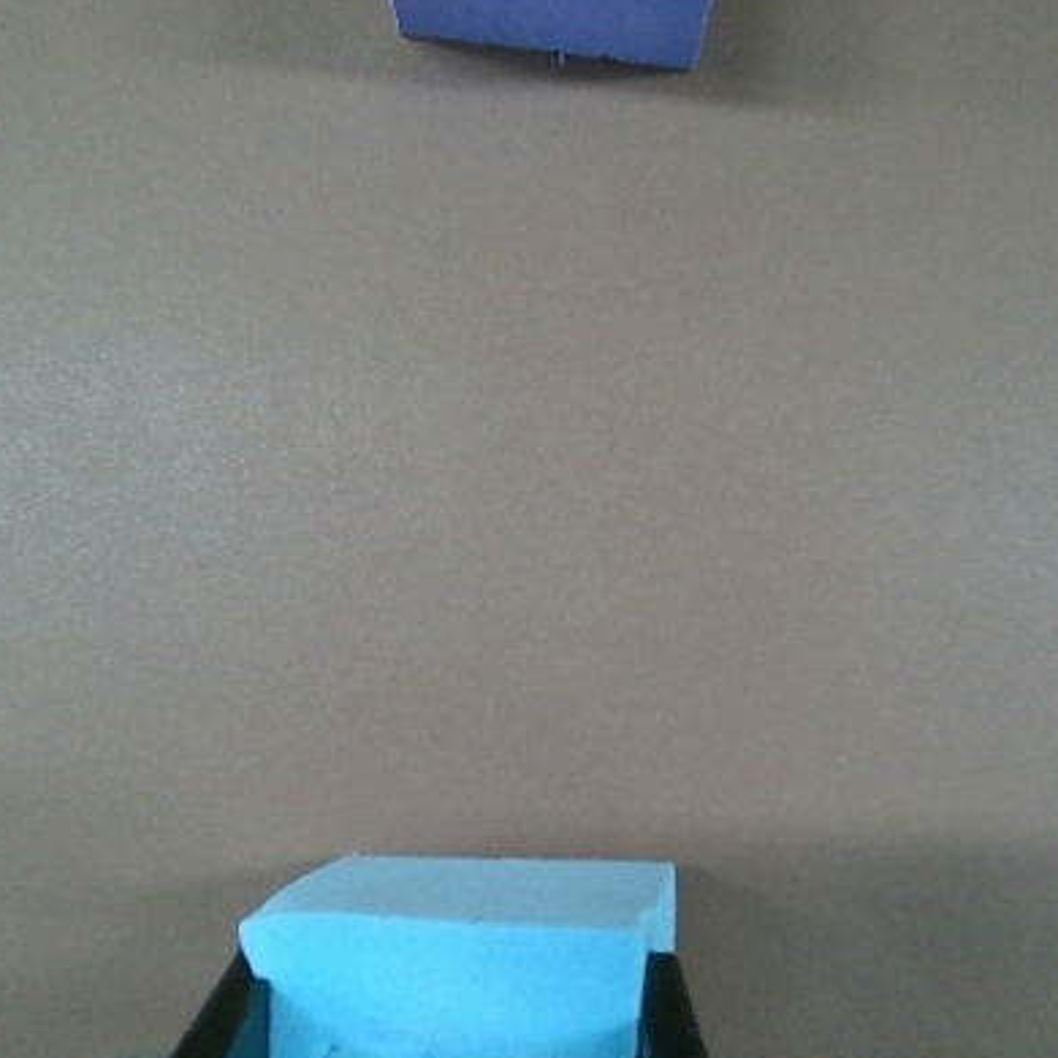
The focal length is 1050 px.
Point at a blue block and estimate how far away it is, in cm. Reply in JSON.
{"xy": [644, 17], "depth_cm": 18.8}
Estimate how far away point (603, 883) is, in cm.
17.3
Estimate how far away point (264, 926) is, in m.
0.141
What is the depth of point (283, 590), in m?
0.198
